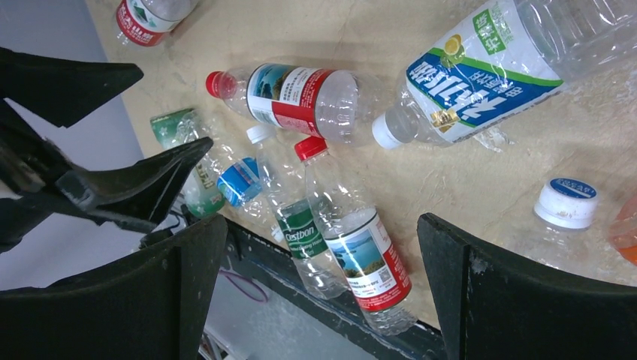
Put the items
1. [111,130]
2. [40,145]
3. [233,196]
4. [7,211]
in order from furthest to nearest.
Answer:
[111,130], [233,196], [40,145], [7,211]

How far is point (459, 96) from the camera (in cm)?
18.9

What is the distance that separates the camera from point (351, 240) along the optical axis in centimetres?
32.1

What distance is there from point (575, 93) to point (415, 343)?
13.11 inches

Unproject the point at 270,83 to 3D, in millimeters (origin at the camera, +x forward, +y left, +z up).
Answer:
(300, 50, 93)

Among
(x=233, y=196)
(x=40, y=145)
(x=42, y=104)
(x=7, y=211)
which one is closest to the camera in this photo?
(x=7, y=211)

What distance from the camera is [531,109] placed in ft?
0.73

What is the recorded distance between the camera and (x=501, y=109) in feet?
0.59

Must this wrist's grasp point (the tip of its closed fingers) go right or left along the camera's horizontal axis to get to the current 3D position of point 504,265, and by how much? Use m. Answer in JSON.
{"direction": "right", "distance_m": 0.048}

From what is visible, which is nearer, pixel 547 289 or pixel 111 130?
pixel 547 289

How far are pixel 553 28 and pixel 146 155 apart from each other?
820 mm

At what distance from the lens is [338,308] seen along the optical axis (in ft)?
1.62

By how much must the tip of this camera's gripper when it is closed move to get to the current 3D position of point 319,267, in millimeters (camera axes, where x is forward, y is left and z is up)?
(236, 4, -83)

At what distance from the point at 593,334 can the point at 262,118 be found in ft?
0.99

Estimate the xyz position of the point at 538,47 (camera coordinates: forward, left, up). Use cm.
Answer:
(15.4, -10.3, 6.6)

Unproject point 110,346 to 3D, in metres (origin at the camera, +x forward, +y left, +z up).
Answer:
(0.069, 0.046, -0.035)

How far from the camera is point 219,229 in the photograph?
14.1 centimetres

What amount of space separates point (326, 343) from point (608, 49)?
21.70 inches

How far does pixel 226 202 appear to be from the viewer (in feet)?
1.93

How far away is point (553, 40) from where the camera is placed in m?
0.15

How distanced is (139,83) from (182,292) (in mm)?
648

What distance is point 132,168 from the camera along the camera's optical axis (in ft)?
0.66

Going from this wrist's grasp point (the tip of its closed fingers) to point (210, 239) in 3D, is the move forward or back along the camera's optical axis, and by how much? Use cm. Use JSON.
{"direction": "back", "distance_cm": 2.1}

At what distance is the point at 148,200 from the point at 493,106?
230 mm

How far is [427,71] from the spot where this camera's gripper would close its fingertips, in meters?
0.12

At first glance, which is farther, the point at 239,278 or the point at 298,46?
the point at 239,278

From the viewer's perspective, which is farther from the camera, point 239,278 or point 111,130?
point 111,130
